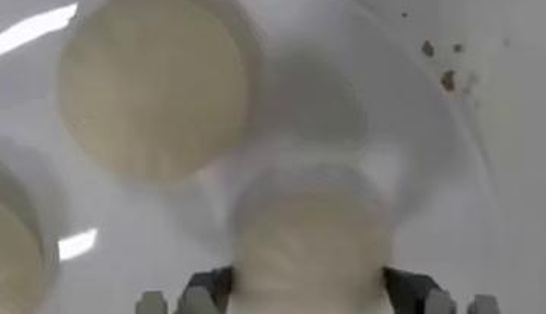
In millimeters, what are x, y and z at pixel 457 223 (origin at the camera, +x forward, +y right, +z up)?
(258, 95, -34)

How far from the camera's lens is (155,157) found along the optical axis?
22.1cm

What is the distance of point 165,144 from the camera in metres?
0.22

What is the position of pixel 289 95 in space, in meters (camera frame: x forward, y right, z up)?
(0.246, 0.008, 0.030)

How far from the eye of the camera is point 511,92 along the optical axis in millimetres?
273

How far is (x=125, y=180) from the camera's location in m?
0.24

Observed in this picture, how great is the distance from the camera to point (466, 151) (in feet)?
0.83

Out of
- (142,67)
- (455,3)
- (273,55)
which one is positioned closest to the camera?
(142,67)

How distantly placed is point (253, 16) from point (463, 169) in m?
0.13

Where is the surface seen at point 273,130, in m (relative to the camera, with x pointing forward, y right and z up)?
(0.248, 0.000, 0.013)

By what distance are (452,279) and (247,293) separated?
4.37 inches

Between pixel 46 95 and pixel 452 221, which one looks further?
pixel 452 221

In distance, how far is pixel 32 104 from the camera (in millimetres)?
223

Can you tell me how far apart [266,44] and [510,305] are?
0.20 metres

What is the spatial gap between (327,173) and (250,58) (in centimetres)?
6.8

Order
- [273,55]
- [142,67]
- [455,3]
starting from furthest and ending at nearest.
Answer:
[455,3], [273,55], [142,67]

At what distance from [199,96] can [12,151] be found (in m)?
0.09

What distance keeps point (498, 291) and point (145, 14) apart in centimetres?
22.4

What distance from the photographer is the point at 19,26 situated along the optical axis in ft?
0.70

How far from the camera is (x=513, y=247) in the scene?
275mm

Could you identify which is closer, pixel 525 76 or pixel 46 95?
pixel 46 95

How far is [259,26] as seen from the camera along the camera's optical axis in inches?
9.23
